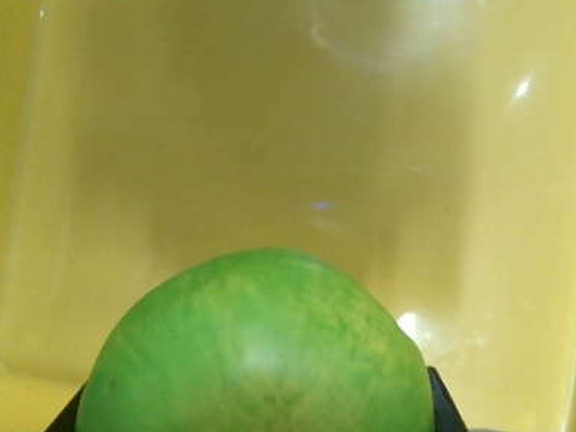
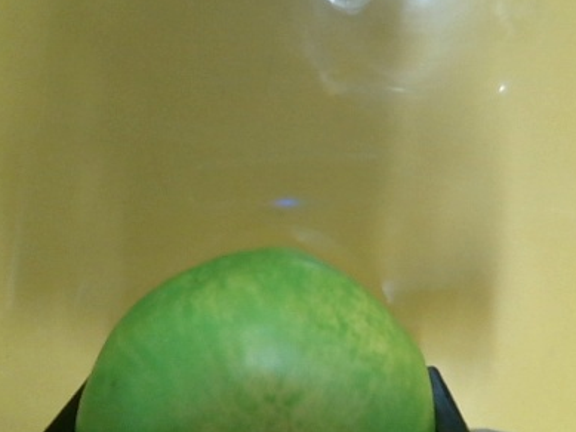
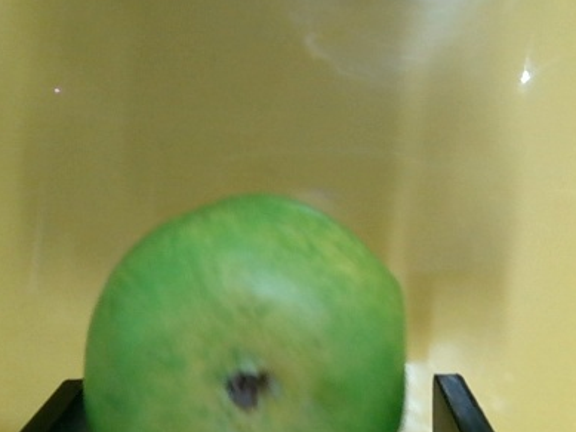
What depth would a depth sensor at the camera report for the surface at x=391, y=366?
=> 4.8in
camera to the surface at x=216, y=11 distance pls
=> 7.0in
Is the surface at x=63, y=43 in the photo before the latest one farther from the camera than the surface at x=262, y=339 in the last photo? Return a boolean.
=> true
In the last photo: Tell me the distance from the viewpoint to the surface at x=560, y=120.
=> 6.8in
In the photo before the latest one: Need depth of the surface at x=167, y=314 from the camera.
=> 4.5in
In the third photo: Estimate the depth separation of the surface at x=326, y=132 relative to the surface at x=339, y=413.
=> 2.4in
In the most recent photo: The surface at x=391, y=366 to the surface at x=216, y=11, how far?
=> 4.7in
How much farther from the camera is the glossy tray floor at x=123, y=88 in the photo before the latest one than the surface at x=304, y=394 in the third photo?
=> 2.0in
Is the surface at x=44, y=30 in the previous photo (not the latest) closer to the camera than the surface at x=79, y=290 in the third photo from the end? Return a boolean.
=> true
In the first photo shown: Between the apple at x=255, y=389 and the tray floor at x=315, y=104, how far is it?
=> 5.0in
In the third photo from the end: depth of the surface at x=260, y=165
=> 8.3in
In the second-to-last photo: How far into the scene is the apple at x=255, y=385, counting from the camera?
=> 4.1in
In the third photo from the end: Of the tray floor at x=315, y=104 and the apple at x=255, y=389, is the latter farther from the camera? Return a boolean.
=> false
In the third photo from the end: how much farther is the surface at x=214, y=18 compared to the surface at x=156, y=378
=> 4.1in
